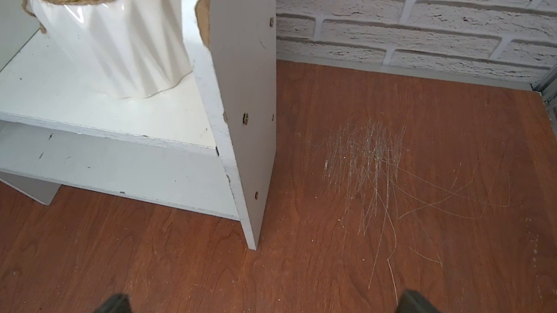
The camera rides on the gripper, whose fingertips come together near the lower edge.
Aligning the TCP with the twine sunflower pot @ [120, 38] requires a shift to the left.
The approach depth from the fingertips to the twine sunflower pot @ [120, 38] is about 107 mm.
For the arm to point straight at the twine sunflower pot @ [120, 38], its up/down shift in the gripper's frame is 67 mm up.
